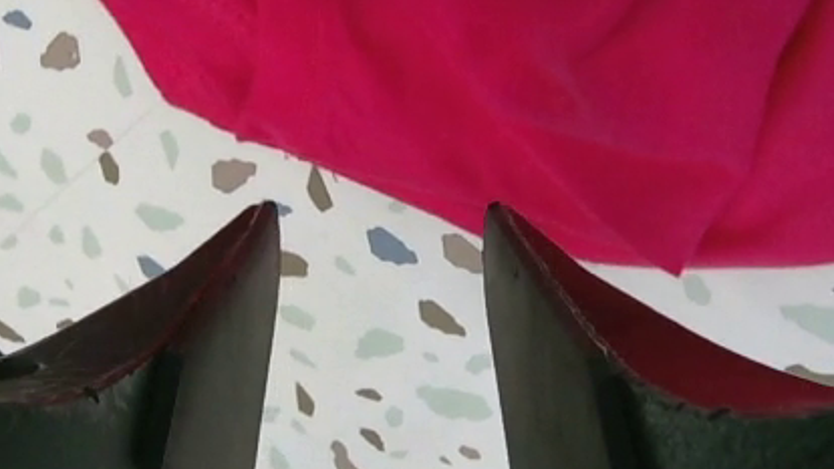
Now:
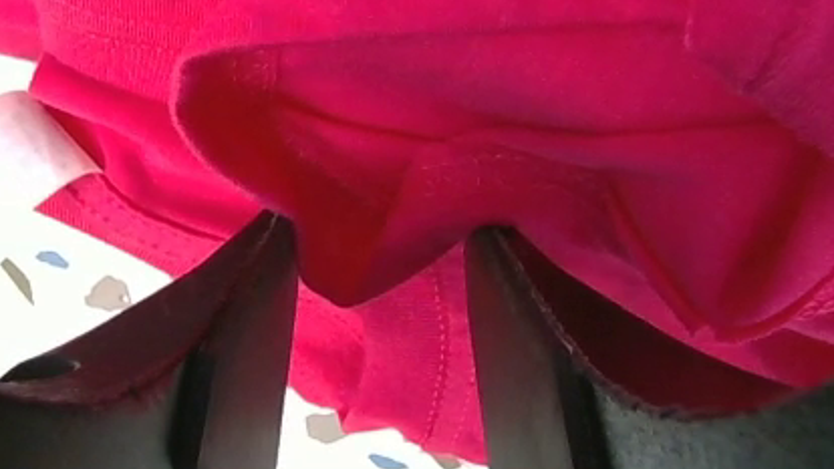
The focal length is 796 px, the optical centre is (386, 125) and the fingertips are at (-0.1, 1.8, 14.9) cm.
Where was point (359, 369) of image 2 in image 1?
[251, 79]
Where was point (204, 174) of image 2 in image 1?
out of view
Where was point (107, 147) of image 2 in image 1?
out of view
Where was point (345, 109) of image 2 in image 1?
out of view
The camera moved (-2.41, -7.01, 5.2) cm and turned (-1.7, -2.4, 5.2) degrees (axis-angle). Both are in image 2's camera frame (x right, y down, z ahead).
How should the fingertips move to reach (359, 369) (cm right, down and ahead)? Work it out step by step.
Match in image 1: (251, 79)
Lens distortion: small
Corrected for the turn = (251, 79) rotated by (1.7, 2.4, -5.2) degrees = (280, 67)
Disparity in y = 67 - 369 = -302 px
Pixels from centre = 67 - 125 = -58 px
Depth = (focal length * move down - pixels from centre * move ahead) / disparity = (796 * (-7.01) - (-58) * 5.2) / (-302) = (-5579.96 - (-301.6)) / (-302) = -5278.36 / (-302) = 17.5 cm
Right of the camera = (x - centre x) * depth / focal length = (359 - 386) * 17.5 / 796 = -0.6 cm
Down from the camera = (y - centre y) * depth / focal length = (369 - 125) * 17.5 / 796 = 5.4 cm
From the fingertips = (right, down, depth) - fingertips = (-0.6, 5.4, 17.5) - (-0.1, 1.8, 14.9) = (-0.5, 3.6, 2.6) cm
Between the fingers? no
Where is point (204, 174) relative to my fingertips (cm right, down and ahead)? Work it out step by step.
Match in image 1: out of view, so can't triangulate
Depth by eye: about 14.8 cm
Right of the camera = (x - centre x) * depth / focal length = (204 - 386) * 14.8 / 796 = -3.4 cm
Down from the camera = (y - centre y) * depth / focal length = (174 - 125) * 14.8 / 796 = 0.9 cm
From the fingertips = (right, down, depth) - fingertips = (-3.4, 0.9, 14.8) - (-0.1, 1.8, 14.9) = (-3.3, -0.9, -0.1) cm
Between the fingers? maybe
